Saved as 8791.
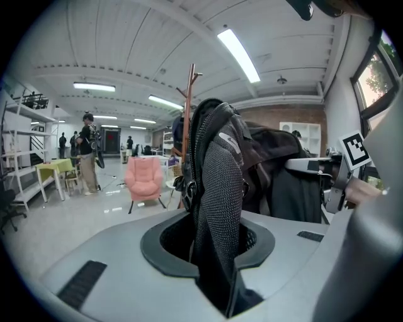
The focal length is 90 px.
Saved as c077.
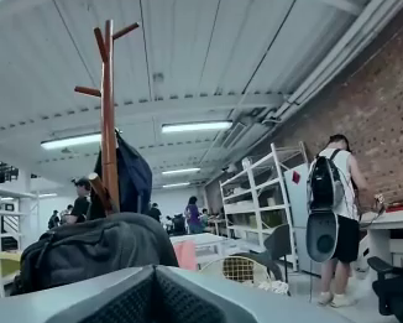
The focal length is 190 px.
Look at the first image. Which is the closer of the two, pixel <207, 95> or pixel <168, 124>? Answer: Pixel <207, 95>.
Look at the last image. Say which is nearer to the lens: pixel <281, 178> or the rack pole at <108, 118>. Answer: The rack pole at <108, 118>.
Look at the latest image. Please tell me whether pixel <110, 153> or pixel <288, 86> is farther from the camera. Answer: Pixel <288, 86>.
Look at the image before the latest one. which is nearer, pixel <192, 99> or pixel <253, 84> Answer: Pixel <253, 84>.
